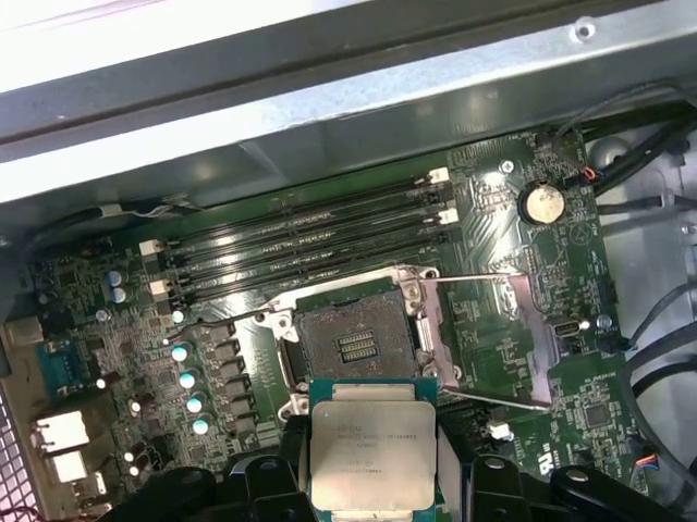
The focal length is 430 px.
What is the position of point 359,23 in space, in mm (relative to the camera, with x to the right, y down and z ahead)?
(2, -44, 77)

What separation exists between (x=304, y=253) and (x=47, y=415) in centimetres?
15.0

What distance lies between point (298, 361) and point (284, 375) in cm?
1.1

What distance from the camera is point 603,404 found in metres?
0.24

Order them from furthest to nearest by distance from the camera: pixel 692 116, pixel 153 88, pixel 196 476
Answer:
pixel 692 116 > pixel 196 476 > pixel 153 88

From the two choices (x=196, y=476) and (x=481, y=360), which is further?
(x=481, y=360)

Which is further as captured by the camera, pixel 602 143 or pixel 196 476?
pixel 602 143

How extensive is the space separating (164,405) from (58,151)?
19.2 cm

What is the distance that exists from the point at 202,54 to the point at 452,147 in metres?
0.17

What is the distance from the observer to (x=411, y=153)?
223 mm

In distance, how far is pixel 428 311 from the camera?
226 mm

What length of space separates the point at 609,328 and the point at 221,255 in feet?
0.71

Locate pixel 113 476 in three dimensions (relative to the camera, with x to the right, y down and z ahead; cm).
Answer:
(-12.7, 11.5, 23.3)

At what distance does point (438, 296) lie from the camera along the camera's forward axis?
235 mm

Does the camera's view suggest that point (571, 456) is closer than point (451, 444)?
No

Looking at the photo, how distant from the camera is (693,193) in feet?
0.80

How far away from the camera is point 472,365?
0.24 metres

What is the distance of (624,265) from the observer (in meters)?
0.25

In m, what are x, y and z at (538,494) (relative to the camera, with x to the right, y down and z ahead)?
(0.048, 0.056, 0.106)

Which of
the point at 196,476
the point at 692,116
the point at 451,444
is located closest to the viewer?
the point at 196,476

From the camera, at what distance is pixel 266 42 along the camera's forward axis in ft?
0.25

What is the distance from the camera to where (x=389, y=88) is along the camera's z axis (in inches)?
3.14

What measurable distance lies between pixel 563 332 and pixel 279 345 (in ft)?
0.49
